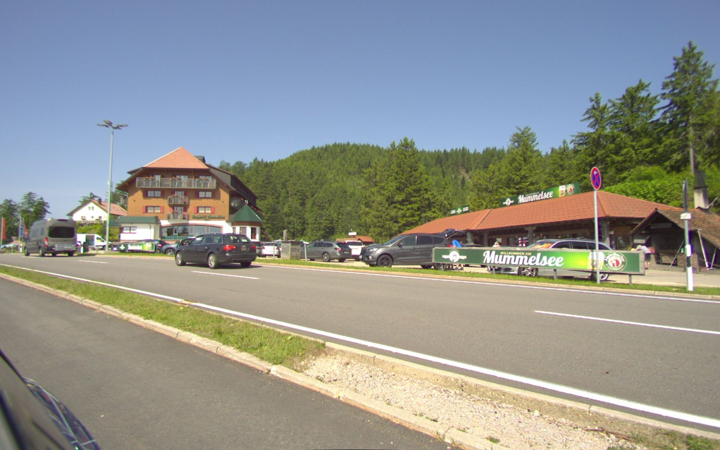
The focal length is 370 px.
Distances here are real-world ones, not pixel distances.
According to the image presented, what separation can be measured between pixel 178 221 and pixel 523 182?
208 feet

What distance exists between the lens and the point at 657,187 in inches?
1350

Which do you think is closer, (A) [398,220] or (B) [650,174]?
(B) [650,174]

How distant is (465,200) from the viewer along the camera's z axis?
7365cm

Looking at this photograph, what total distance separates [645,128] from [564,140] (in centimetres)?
2156

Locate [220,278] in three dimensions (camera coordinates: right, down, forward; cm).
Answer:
(-425, 168, 1187)

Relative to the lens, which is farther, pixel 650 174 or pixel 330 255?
pixel 650 174

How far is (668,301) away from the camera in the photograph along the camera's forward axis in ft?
24.7

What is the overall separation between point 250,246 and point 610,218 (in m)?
23.8

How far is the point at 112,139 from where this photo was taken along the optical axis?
1235 inches

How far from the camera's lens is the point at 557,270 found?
12.6m

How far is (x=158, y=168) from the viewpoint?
68477mm

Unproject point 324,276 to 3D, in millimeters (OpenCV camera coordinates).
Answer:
(-973, 1702, 12375)

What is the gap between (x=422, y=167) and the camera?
7227 centimetres

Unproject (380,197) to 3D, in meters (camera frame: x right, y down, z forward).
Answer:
(4.73, -4.66, 68.20)

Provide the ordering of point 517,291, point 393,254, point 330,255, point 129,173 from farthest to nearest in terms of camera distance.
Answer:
1. point 129,173
2. point 330,255
3. point 393,254
4. point 517,291

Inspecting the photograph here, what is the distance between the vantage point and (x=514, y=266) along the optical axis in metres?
11.5

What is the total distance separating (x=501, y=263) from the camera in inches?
463

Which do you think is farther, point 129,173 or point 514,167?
point 129,173

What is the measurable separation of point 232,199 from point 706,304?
7169 centimetres

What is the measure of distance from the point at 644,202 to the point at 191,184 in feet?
218

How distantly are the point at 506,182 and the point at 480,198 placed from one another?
6710 mm

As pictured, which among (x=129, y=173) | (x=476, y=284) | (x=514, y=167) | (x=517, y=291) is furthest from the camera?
(x=129, y=173)
